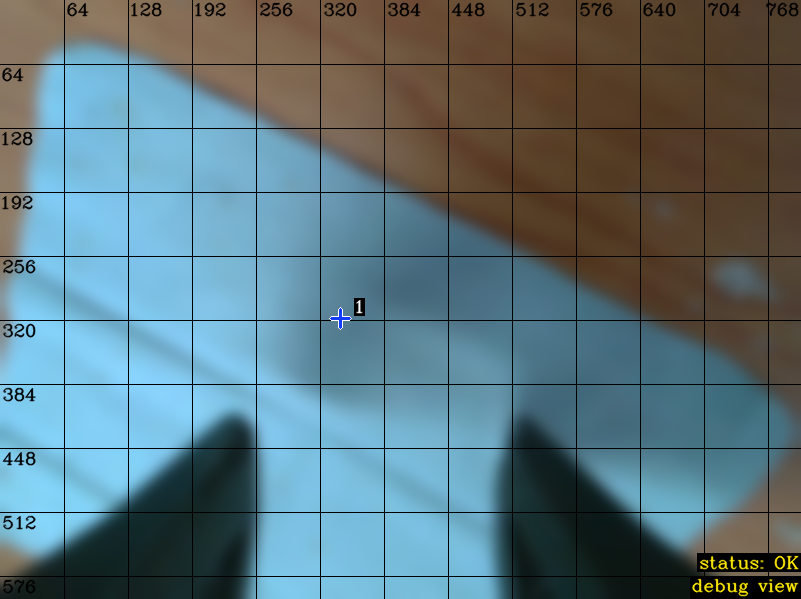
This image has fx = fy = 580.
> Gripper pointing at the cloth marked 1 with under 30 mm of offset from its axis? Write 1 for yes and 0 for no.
1
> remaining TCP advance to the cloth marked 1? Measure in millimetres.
14
